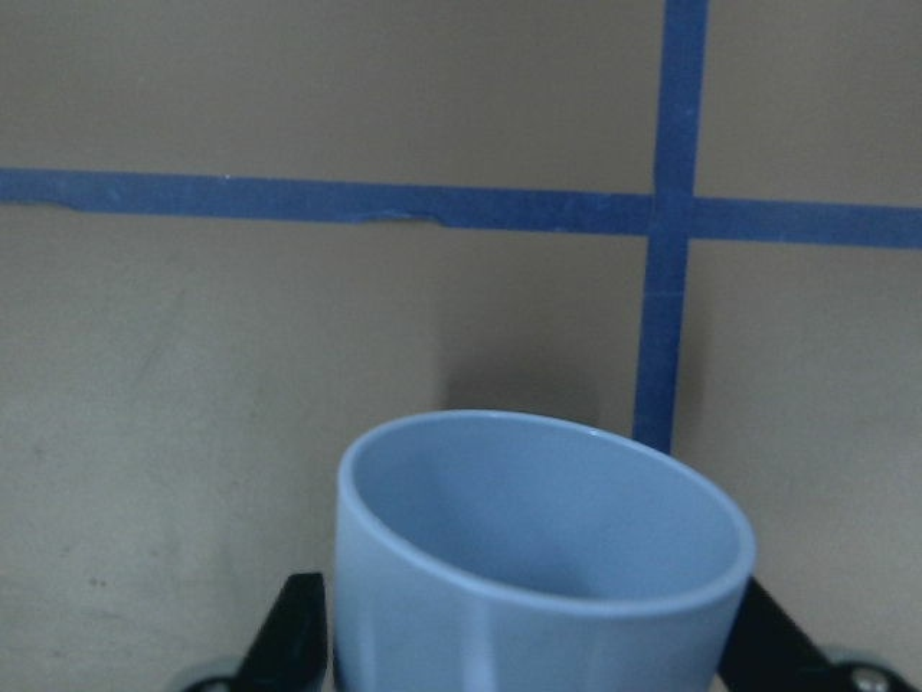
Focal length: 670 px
The z-distance from the camera to the cup at pixel (x=523, y=554) is 159 mm.
The gripper-frame vertical offset from the gripper line to the cup at pixel (x=523, y=554) comes out to 9 mm up.
The left/right displacement of the cup at pixel (x=523, y=554) relative to the tool tip is 2 mm right.
